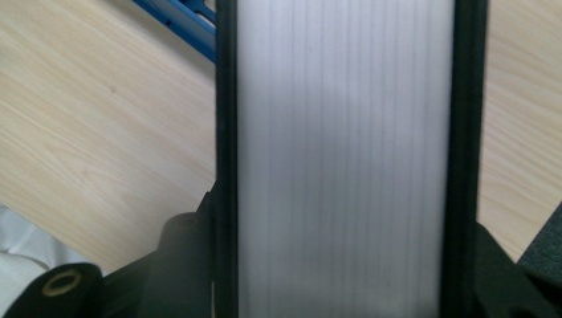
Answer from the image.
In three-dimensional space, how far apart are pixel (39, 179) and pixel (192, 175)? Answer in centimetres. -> 14.8 cm
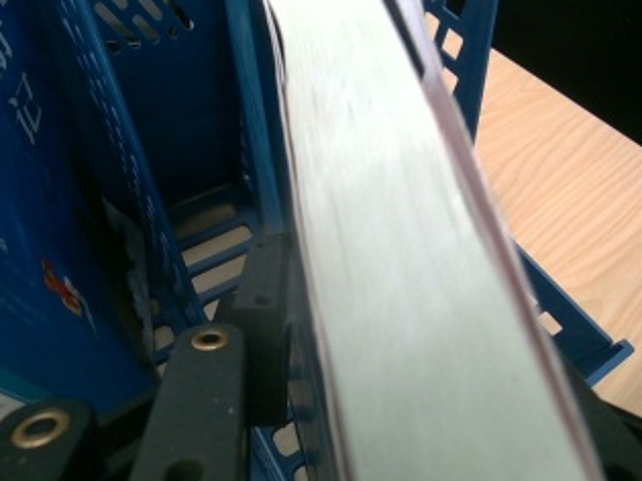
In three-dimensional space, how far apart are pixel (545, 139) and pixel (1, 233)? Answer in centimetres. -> 45.2 cm
